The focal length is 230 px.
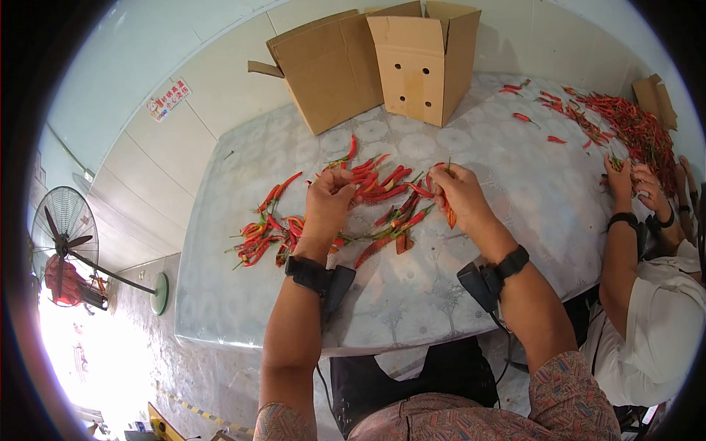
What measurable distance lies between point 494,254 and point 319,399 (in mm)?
1087

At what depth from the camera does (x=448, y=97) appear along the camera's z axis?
389 mm

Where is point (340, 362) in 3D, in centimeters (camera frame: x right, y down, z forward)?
(-8.3, 32.6, 50.0)

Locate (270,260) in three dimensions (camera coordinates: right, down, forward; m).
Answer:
(-0.190, 0.051, 0.387)

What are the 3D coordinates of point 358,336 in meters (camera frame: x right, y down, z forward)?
(-0.022, 0.151, 0.308)

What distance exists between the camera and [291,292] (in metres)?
0.276

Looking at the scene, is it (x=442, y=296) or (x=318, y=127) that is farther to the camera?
(x=318, y=127)

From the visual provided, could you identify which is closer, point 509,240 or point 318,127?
point 509,240

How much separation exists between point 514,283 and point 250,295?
42.9 centimetres

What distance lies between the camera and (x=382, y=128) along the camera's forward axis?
0.479 metres

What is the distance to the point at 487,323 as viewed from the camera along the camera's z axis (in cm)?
28.1

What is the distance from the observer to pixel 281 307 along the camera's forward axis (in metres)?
0.273

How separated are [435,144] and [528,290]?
336mm

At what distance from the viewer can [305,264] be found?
28.4 cm

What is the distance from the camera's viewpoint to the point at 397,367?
0.891 m

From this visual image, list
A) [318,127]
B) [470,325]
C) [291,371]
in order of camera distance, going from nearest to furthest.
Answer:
[291,371] → [470,325] → [318,127]

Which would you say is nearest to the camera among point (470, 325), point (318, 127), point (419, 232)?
point (470, 325)

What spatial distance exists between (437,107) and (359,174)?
22.1 cm

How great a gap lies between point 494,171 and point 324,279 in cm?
36.0

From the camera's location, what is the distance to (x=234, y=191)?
486mm

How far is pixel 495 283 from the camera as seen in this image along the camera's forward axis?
25.4cm

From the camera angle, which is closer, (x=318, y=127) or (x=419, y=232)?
(x=419, y=232)

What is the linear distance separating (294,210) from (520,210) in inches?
16.76
